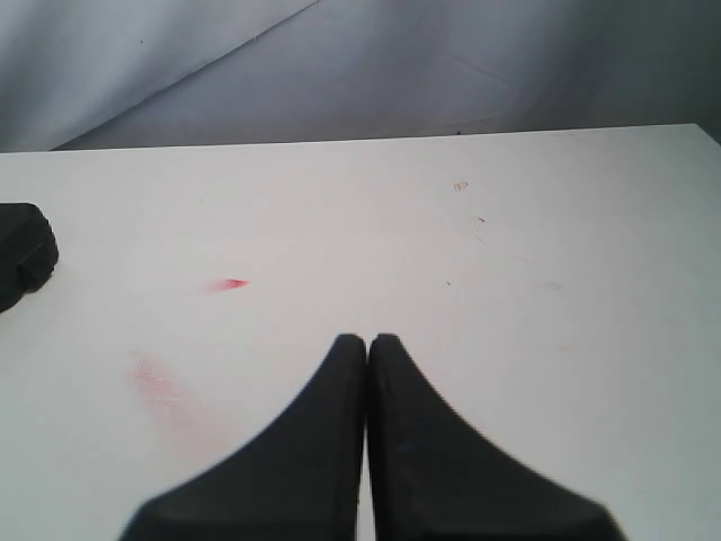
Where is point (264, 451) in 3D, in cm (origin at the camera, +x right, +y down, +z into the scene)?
(-1.2, 2.6, 7.2)

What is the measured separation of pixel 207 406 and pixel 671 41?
0.88 meters

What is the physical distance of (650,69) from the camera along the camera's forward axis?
2.929ft

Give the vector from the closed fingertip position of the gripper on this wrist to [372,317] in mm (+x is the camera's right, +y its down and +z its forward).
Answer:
(8, 18, 294)

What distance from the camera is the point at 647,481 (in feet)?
0.97

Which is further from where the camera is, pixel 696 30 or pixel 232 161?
pixel 696 30

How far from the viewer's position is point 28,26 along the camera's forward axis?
913mm

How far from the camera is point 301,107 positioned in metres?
0.97

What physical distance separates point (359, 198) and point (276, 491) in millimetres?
510

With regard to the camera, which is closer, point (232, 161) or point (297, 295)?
point (297, 295)

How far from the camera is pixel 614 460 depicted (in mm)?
306

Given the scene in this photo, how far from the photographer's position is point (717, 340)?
37.3cm

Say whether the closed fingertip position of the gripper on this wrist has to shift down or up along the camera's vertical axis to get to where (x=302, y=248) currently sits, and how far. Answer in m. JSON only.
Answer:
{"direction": "up", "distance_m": 0.033}

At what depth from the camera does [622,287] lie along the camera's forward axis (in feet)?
1.39

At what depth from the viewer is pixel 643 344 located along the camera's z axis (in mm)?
374

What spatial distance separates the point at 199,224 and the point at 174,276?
0.08 metres

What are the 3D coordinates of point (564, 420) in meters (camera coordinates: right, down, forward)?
(0.121, 0.102, 0.329)

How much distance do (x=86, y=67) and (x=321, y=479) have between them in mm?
1052

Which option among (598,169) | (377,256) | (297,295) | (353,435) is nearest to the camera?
(353,435)

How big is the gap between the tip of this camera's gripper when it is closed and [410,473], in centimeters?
5.7

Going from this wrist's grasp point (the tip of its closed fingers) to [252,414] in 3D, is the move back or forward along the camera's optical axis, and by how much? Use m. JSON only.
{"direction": "forward", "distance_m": 0.228}

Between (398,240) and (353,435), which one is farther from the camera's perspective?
(398,240)

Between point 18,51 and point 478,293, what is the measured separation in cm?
91.1

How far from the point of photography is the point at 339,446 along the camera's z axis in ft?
0.24

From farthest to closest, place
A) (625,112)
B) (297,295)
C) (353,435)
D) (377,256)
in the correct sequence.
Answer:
(625,112), (377,256), (297,295), (353,435)

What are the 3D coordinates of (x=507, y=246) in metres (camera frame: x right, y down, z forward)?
(0.127, -0.001, 0.475)

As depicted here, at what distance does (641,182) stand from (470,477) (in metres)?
0.56
